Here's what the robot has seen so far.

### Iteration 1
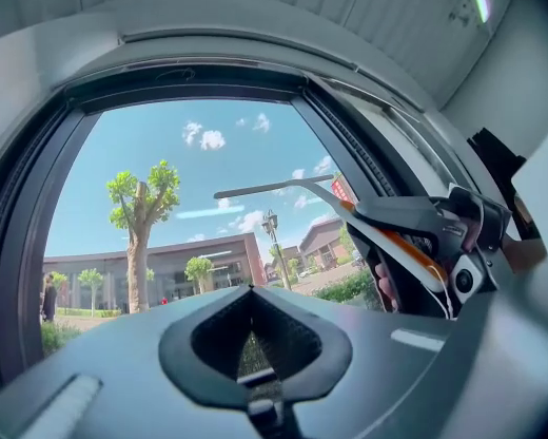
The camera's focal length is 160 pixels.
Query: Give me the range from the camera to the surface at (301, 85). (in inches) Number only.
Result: 17.4
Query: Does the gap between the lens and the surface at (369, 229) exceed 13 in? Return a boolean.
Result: false
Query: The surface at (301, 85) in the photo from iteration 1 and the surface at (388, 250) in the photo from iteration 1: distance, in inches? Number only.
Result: 22.5

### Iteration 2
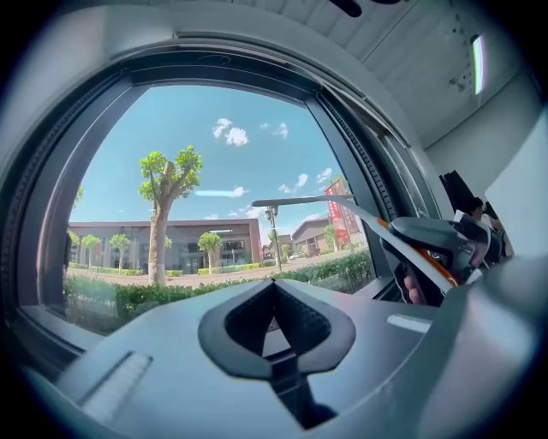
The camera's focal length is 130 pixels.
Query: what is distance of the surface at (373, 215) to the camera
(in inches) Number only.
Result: 10.2
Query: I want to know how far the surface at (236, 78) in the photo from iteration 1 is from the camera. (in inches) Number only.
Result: 13.9

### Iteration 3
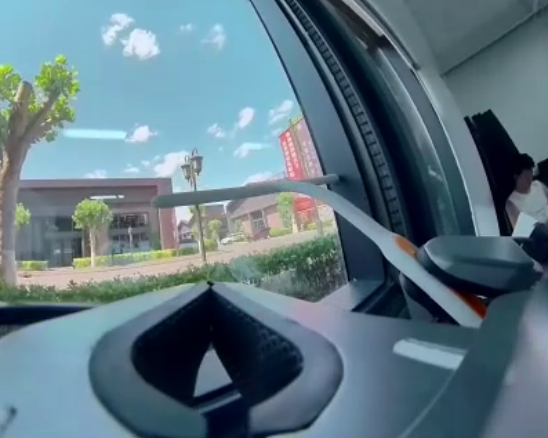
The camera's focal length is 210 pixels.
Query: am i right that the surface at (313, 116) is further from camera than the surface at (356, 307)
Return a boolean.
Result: true
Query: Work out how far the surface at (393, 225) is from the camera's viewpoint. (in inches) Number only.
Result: 10.0
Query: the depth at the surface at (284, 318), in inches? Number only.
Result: 3.1
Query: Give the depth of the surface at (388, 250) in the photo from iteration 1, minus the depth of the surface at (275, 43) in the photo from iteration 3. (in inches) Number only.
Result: -6.8
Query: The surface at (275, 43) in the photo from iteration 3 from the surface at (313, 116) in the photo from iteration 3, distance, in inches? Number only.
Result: 6.5
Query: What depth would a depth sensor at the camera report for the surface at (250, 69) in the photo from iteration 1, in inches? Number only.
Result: 14.1
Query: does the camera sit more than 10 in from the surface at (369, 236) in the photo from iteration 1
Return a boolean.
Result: false
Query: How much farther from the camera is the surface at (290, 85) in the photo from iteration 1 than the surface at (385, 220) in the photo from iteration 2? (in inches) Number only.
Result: 7.4
